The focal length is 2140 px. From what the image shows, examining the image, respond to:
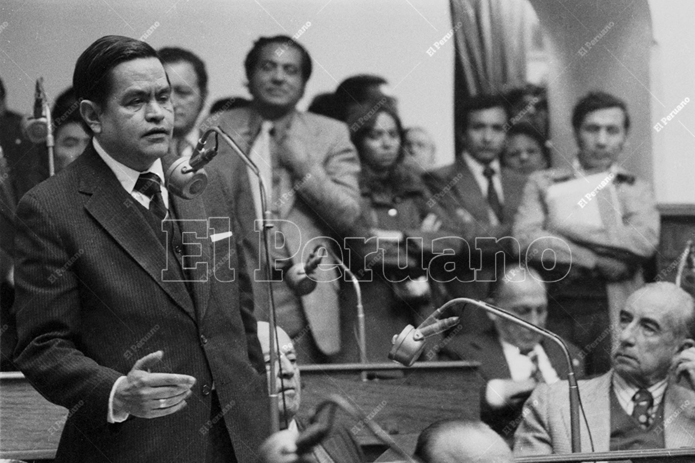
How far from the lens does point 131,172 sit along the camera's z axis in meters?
4.88

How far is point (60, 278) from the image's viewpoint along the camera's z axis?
4.52 m

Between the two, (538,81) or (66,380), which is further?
(538,81)

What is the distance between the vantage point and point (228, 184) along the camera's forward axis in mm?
9336

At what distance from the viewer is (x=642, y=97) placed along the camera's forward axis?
405 inches

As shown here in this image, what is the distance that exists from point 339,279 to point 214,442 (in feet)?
16.3

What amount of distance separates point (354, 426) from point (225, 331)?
3.42 m

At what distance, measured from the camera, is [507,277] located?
9875 mm

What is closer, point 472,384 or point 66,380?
point 66,380

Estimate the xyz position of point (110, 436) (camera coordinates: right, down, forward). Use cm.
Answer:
(-51, 44, 462)

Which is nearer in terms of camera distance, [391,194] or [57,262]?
[57,262]

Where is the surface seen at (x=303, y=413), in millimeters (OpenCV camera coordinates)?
(-172, 709, 8312)

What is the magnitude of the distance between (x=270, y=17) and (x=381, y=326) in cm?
148

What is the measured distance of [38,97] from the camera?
8.39 m

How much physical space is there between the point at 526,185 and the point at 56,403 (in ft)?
19.1

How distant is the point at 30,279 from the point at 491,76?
19.0ft

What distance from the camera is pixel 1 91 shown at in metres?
9.13

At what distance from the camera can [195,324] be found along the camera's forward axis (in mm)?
4762

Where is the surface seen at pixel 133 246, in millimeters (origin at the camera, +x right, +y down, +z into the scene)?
(-471, 32, 4699)

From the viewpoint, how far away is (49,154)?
889 centimetres

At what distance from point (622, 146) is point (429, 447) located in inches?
235
